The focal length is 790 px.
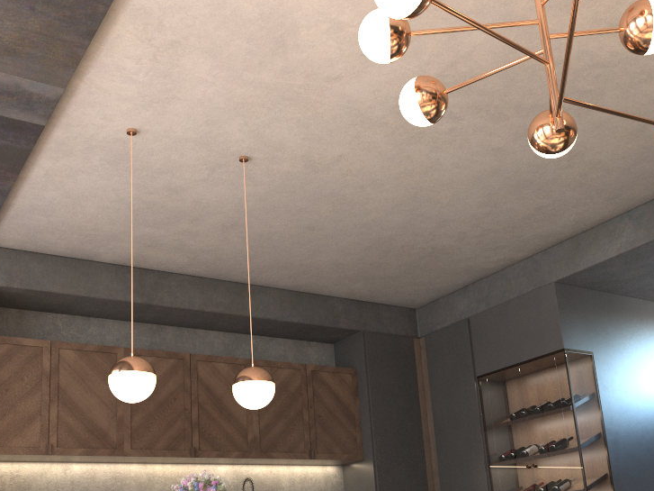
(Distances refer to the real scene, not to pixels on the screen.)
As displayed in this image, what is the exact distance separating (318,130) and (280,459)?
10.4 feet

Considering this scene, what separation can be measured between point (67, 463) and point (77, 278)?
56.4 inches

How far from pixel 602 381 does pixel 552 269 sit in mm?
996

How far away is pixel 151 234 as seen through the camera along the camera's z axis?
5.84 m

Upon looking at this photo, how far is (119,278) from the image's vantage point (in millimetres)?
6280

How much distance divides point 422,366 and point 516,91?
3786mm

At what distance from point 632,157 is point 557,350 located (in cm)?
179

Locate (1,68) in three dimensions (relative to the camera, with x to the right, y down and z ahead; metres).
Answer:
(-1.54, -0.82, 3.87)

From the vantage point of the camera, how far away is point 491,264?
690 centimetres

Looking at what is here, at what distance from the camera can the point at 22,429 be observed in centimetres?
558

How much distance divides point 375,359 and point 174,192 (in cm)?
293

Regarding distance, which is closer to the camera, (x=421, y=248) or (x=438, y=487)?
(x=421, y=248)

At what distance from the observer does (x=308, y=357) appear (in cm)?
759

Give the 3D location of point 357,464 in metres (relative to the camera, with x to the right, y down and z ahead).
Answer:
(0.28, 2.01, 7.16)

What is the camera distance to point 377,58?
2983 mm

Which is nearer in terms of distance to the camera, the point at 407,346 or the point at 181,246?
the point at 181,246

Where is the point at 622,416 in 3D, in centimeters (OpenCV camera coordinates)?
(242, 139, 641)

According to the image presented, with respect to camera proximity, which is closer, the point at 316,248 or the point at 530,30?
the point at 530,30

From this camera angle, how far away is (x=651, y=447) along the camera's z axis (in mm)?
6485

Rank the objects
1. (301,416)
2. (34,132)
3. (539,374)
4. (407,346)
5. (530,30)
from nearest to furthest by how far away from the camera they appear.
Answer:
(530,30)
(34,132)
(539,374)
(301,416)
(407,346)

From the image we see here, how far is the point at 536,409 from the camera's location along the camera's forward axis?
253 inches

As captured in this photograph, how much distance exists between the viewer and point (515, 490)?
21.2 feet

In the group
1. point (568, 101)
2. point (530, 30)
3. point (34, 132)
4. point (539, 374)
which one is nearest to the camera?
point (568, 101)
